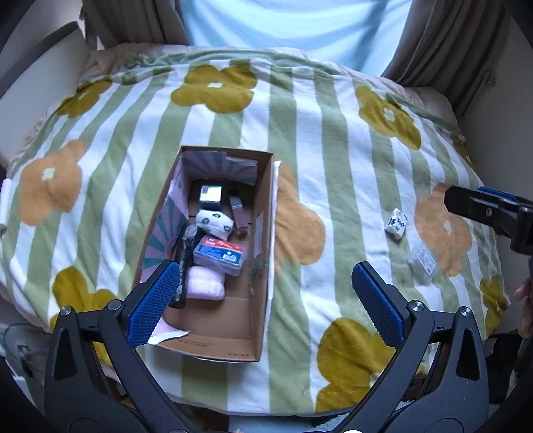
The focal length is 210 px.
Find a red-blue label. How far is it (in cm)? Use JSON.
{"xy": [220, 255], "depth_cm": 30.6}
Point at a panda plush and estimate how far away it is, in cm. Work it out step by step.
Pixel: (215, 221)
Opposite edges: (209, 234), (219, 211)
Apparent span = sqrt((219 - 209)^2 + (234 - 211)^2) = 25 px
Actual span: about 4.3 cm
Depth = focal length * actual span / apparent span = 210 * 4.3 / 25 = 36.1 cm
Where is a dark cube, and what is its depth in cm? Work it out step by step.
Pixel: (211, 194)
Opposite edges: (210, 184), (210, 210)
Apparent span = 210 - 184 = 26 px
Actual span: about 4.7 cm
Depth = focal length * actual span / apparent span = 210 * 4.7 / 26 = 38.0 cm
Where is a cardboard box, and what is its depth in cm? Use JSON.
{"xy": [265, 233], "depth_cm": 28.0}
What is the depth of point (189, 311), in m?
0.286
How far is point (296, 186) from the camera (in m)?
0.440
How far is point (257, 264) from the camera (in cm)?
28.4
